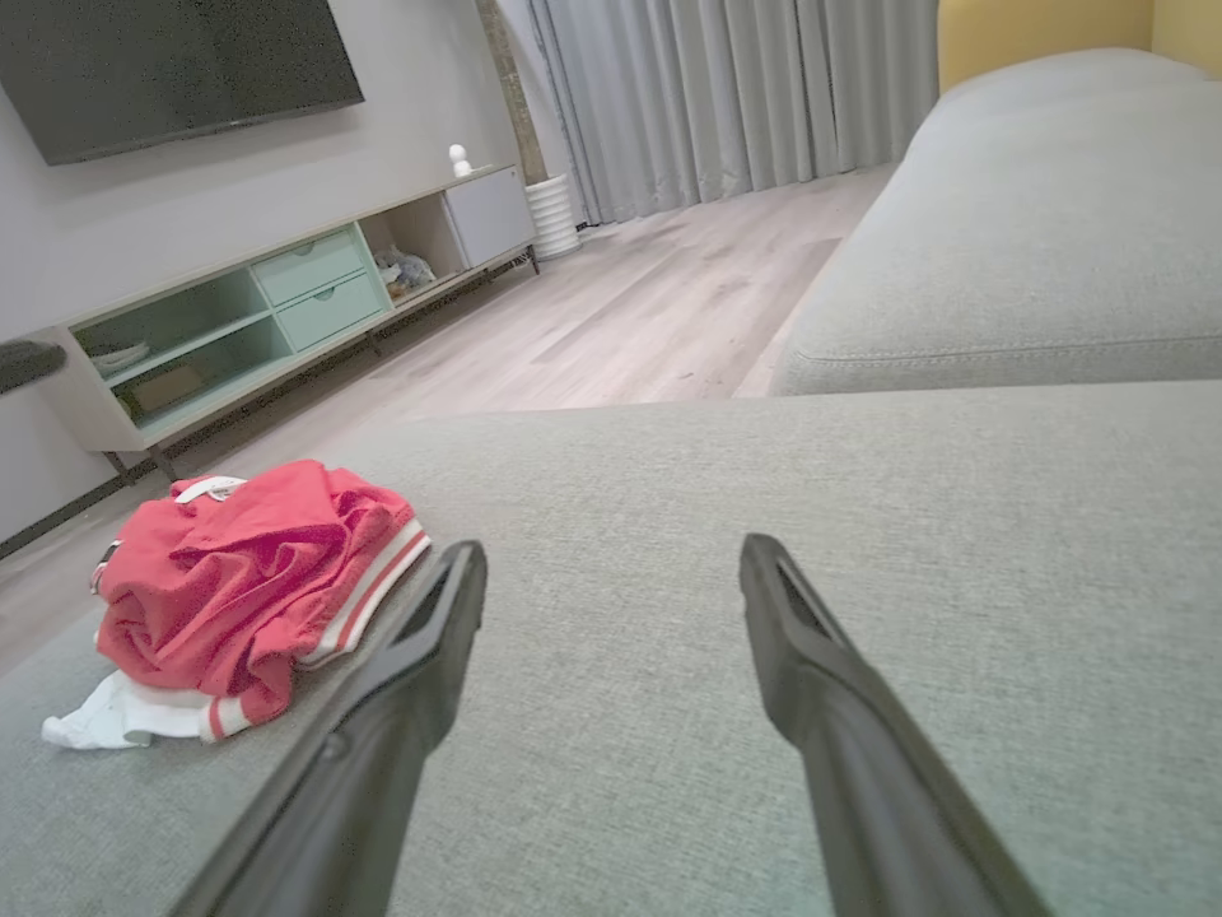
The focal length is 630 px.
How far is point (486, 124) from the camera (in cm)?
302.7
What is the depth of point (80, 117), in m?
1.649
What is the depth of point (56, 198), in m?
1.686
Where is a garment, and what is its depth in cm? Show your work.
Location: (253, 568)
Edge pixels: (121, 746), (325, 469)
Span in pixels = sqrt((325 - 121)^2 + (746 - 469)^2) = 344 px
Real span: about 15.2 cm
Depth = focal length * real span / span in pixels = 630 * 15.2 / 344 = 27.8 cm
